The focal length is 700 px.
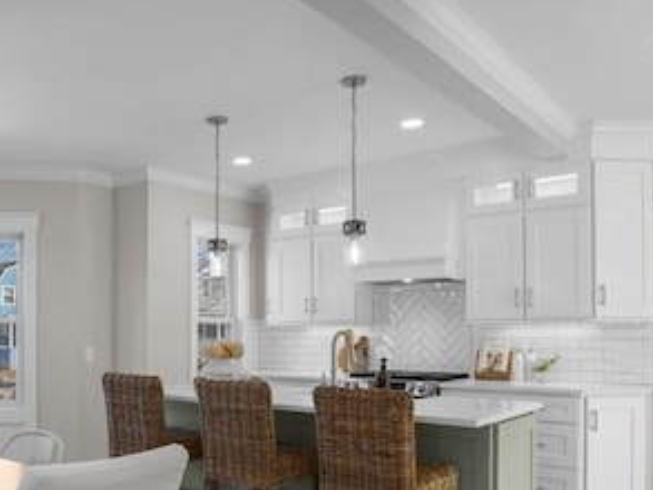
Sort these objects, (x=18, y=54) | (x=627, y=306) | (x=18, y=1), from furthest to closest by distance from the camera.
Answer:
(x=627, y=306) → (x=18, y=54) → (x=18, y=1)

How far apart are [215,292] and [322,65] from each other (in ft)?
11.1

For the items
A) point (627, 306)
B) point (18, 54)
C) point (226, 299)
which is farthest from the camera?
point (226, 299)

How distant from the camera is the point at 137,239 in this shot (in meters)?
5.82

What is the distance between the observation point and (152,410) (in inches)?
141

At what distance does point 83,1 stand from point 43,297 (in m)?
3.28

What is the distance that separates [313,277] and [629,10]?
365 centimetres

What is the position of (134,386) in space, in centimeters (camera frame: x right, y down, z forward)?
(-103, 76, 361)

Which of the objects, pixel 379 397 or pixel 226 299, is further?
pixel 226 299

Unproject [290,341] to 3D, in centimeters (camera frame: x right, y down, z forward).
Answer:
(-37, 96, 693)

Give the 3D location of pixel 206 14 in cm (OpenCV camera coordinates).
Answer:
(-53, -98, 311)

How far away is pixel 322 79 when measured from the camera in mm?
3999

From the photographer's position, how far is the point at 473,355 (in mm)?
5914

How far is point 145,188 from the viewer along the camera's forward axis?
19.1ft

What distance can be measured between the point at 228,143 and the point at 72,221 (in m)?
1.54

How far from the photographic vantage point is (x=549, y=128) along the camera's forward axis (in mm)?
4655

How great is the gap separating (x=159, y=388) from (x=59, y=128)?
2074 mm

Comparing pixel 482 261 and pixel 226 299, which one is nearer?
pixel 482 261

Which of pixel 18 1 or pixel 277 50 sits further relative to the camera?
pixel 277 50

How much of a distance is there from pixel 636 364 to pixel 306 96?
2.96 meters

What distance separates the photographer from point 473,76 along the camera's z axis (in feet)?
11.7

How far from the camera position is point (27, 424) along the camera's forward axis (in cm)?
532

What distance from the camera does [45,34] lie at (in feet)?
10.4
